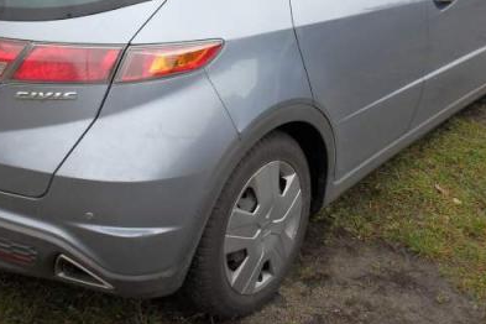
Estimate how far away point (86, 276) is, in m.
2.492
